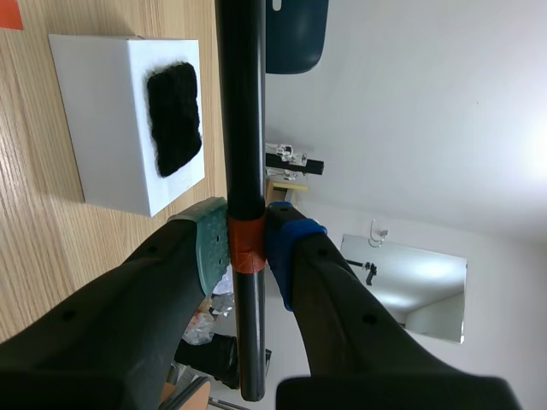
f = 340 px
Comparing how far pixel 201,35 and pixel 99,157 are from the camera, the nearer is pixel 99,157.
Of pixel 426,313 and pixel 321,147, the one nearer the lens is pixel 321,147.
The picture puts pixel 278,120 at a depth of 1.96 meters.
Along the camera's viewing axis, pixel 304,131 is 1.98 meters out.
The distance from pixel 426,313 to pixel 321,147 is 1.48 meters.
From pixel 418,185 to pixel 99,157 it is 2.16 meters.
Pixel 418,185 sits 2.17 meters from the camera.
